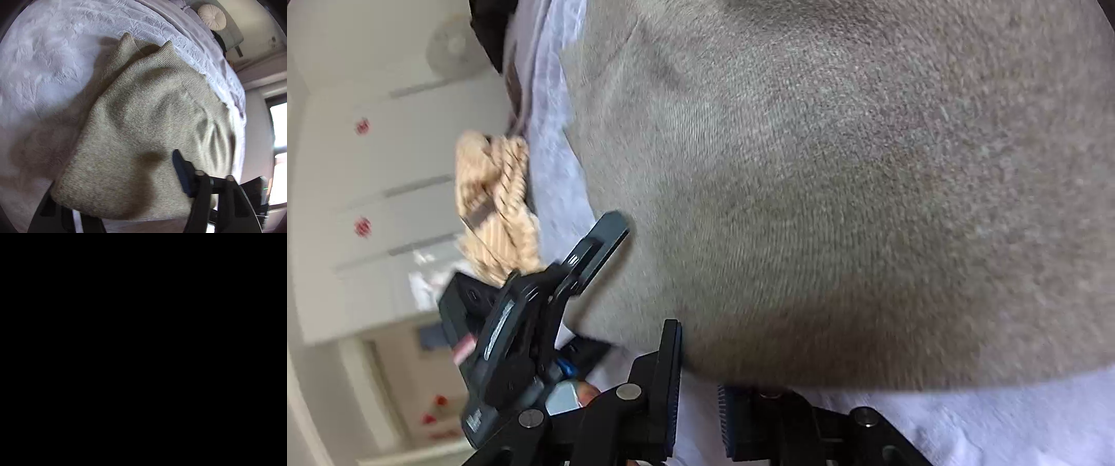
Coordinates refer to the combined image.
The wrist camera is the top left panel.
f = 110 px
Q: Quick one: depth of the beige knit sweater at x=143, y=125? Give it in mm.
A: 129 millimeters
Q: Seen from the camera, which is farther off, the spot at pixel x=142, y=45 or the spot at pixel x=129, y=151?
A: The spot at pixel x=142, y=45
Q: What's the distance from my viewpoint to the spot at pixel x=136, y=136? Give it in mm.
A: 120 millimeters
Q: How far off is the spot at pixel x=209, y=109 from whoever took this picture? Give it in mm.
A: 215 millimeters
